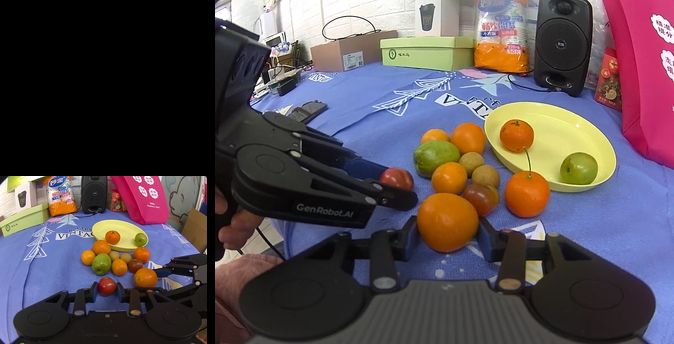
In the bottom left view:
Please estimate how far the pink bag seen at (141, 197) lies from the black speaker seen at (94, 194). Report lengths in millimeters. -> 236 mm
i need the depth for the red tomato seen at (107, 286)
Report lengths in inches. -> 5.6 in
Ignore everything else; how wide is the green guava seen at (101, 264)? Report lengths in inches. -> 1.7 in
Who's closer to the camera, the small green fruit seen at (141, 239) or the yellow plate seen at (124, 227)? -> The small green fruit
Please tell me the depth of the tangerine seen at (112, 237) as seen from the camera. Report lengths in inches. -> 10.3 in
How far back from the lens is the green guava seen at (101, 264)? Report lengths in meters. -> 0.186 m
